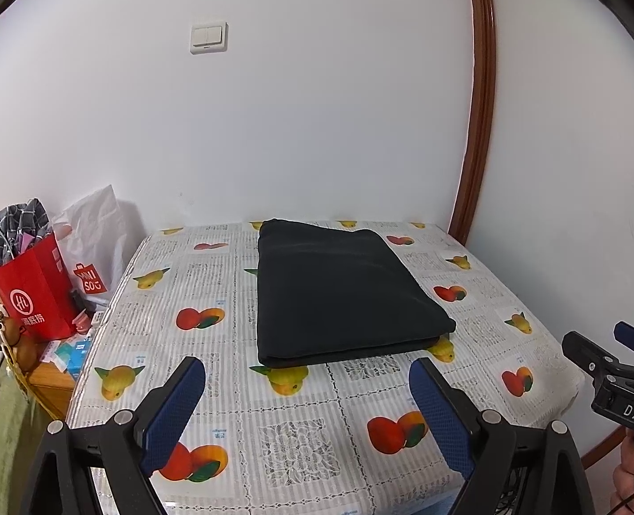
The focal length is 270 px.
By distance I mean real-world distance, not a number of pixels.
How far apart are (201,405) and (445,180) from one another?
32.10 inches

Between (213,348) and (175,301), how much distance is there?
138 millimetres

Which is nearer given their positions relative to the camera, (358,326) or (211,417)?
(211,417)

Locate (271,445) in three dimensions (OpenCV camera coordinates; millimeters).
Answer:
(-48, 198, 242)

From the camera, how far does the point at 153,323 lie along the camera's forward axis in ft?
1.245

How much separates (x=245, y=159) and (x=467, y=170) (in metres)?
0.646

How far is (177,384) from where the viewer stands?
0.266 feet

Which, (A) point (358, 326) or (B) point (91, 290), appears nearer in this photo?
(A) point (358, 326)

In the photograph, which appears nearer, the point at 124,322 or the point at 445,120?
the point at 124,322

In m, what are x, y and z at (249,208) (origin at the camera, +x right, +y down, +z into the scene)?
(-0.176, -0.129, 0.699)

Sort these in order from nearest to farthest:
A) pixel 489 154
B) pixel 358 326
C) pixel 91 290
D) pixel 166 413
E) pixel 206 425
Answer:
pixel 166 413, pixel 206 425, pixel 358 326, pixel 91 290, pixel 489 154

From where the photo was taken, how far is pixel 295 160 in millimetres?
658

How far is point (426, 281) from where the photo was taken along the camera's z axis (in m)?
0.527

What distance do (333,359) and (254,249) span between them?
33.4cm

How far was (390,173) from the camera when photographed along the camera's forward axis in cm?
71.1

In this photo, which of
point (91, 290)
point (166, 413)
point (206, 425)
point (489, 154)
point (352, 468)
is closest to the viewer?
point (166, 413)

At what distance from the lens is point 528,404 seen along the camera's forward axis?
0.879ft

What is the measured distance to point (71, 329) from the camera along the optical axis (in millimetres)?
501

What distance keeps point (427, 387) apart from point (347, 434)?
22.4 centimetres

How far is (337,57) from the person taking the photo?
54.1 cm

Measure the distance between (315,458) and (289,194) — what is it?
60.2 cm

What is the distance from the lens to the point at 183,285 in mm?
468

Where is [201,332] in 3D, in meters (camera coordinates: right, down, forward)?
(-0.174, 0.110, 0.378)
